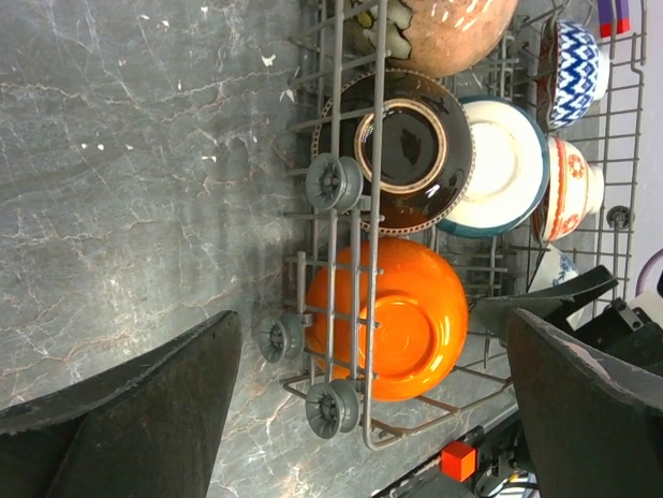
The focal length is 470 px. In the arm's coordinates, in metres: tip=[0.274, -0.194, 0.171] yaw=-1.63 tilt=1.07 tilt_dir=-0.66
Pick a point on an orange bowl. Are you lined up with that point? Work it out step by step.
Orange bowl: pixel (422, 305)
Spot straight below the gripper: (168, 277)
Offset right in the picture ≈ 0.115 m
Offset up in the picture ≈ -0.020 m
Picture right, in the arm's axes = (cos(yaw), sin(yaw)) = (cos(-1.63), sin(-1.63)) = (-0.059, -0.998)
Picture up, in the arm's axes = (-sin(yaw), cos(yaw)) = (0.998, -0.059)
Move = offset right × picture right + offset up × picture up = 0.115 × (-0.059, -0.998) + (-0.020) × (0.998, -0.059) = (-0.027, -0.114) m
New position = tip + move = (0.274, -0.194) + (-0.027, -0.114) = (0.247, -0.308) m
Distance to move = √((-0.027)² + (-0.114)²) = 0.117 m
Lined up (within 0.02 m)? 0.117 ≥ 0.02, so no
